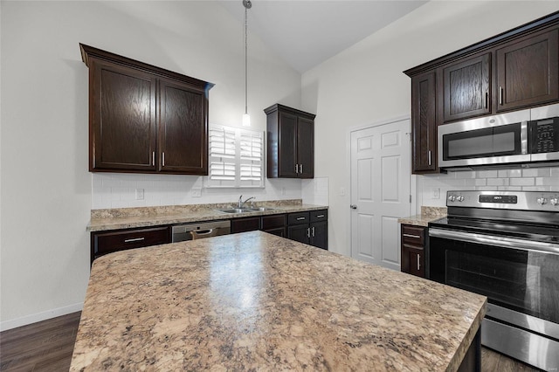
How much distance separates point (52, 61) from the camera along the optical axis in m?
2.46

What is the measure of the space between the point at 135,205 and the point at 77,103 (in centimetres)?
122

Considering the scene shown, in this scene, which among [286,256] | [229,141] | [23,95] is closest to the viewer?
[286,256]

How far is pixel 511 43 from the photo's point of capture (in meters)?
2.05

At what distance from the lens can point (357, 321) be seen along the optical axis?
0.60m

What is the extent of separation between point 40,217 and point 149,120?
1398mm

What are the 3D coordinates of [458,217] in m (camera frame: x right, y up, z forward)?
(1.80, -0.32, 2.47)

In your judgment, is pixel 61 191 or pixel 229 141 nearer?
pixel 61 191

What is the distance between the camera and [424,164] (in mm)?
2586

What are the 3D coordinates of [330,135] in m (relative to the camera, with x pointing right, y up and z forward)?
(0.85, 0.83, 4.06)

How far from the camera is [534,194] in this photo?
2.11 metres

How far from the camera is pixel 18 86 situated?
2303 mm

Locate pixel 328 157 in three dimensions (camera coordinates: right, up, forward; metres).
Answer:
(0.82, 0.47, 4.09)

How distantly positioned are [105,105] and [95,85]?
189mm

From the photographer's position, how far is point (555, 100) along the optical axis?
6.09 feet

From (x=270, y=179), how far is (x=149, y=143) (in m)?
1.97

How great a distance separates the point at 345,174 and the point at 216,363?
11.7 feet

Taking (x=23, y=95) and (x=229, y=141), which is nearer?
(x=23, y=95)

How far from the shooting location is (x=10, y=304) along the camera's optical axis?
227 centimetres

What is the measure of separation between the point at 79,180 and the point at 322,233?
10.7 ft

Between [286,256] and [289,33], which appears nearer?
[286,256]

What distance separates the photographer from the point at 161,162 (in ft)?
8.97

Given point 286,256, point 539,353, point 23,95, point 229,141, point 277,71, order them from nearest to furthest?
point 286,256, point 539,353, point 23,95, point 229,141, point 277,71
